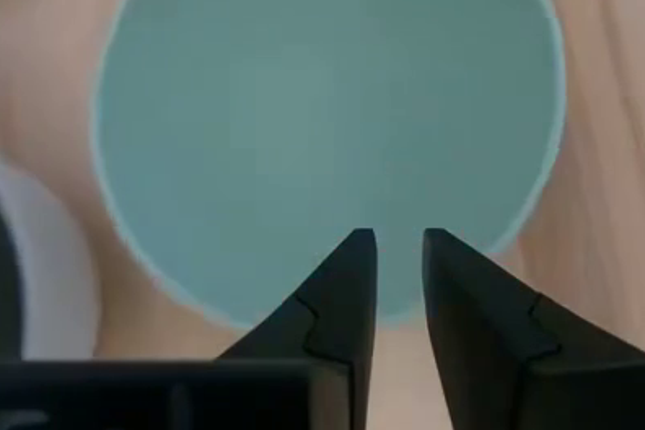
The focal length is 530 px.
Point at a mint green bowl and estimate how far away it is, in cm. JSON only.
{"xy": [328, 92], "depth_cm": 20.5}
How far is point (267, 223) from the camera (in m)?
0.191
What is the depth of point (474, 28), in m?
0.170
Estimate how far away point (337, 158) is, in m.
0.201
